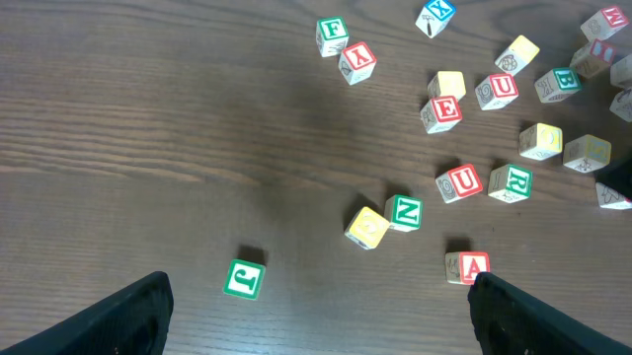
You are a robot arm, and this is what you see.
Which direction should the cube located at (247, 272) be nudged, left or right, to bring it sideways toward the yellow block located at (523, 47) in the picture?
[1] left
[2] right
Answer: [2] right
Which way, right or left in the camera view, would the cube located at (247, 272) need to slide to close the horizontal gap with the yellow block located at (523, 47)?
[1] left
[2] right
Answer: [2] right
